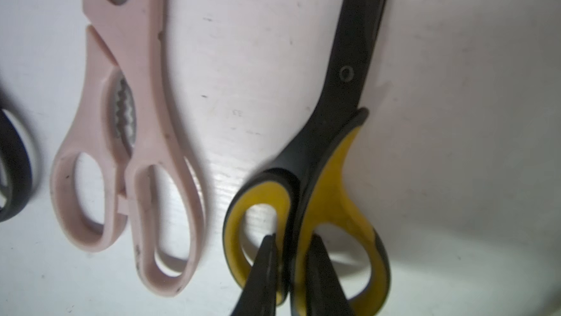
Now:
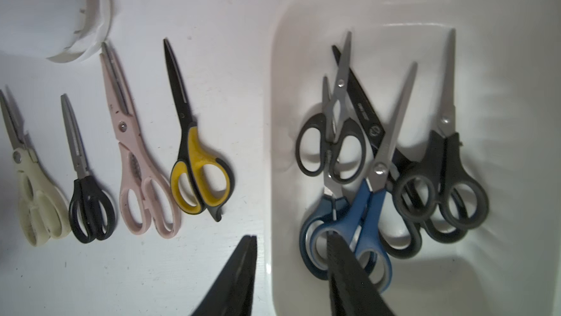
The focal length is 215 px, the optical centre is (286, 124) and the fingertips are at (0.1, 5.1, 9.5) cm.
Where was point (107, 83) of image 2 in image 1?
out of view
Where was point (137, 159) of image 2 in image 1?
[136, 99]
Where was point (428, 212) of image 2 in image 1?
out of view
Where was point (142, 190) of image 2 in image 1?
[126, 176]
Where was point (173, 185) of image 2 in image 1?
[231, 219]
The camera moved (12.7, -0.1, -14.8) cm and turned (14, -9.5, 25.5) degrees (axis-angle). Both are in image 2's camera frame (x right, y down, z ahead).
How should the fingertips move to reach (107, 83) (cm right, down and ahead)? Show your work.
Match in image 1: out of view, so can't triangulate
Depth by eye ≈ 23.7 cm
Right of the camera ≈ -19.8 cm
Down from the camera ≈ -4.2 cm
Offset = (right, down, depth) - fingertips = (-19.8, -4.2, 23.7) - (0.1, 5.1, 9.5) = (-19.9, -9.3, 14.2) cm
Between the fingers? no
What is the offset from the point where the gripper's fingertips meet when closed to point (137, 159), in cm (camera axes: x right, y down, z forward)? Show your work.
Match in image 1: (136, 99)
Lens distortion: small
With the camera's turn undone = (136, 99) rotated by (-14, 9.5, -25.5) degrees = (194, 206)
Parallax in x = 194 - 137 = 57 px
Pixels from centre = 194 - 286 = -92 px
Depth = (focal length · move right - pixels from centre · move ahead) / parallax = (215 · 12.7 - (-92) · (-14.8)) / 57 = (2730.5 - 1361.6) / 57 = 1368.9 / 57 = 24.0 cm
Right of the camera ≈ -16.7 cm
Down from the camera ≈ 3.7 cm
Offset = (right, down, depth) - fingertips = (-16.7, 3.7, 24.0) - (0.1, 5.1, 9.5) = (-16.8, -1.4, 14.5) cm
Between the fingers? no
